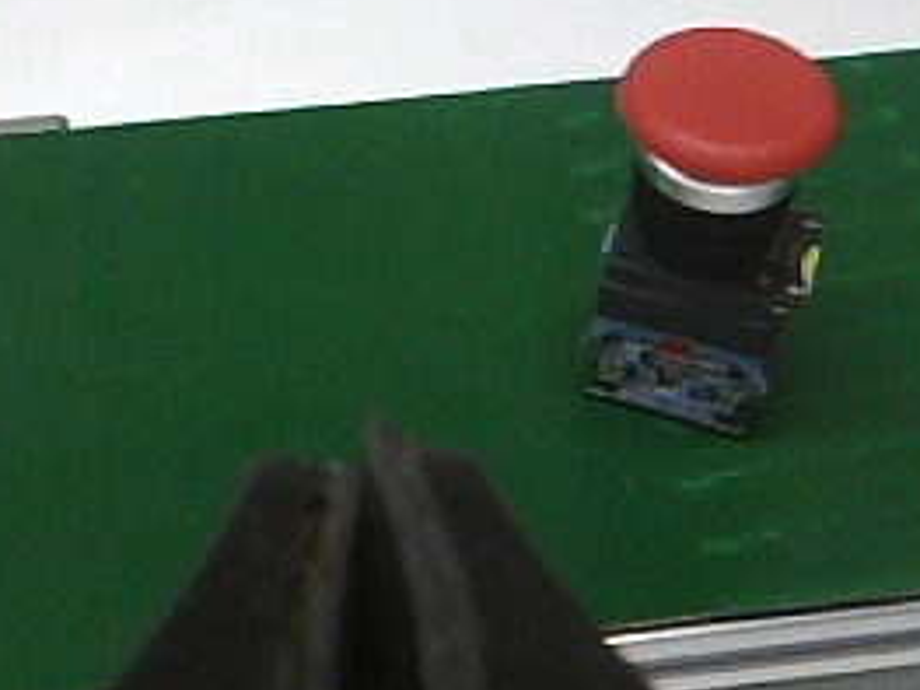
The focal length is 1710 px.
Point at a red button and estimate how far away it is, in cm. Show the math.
Location: (722, 103)
Opposite edges: (620, 106), (841, 106)
Size in the image = 841 - 620 = 221 px
Physical size ~ 3.8 cm
Depth = focal length * physical size / size in the image = 1710 * 3.8 / 221 = 29.4 cm
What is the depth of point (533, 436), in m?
0.342
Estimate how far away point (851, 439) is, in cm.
33.9
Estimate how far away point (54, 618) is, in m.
0.313
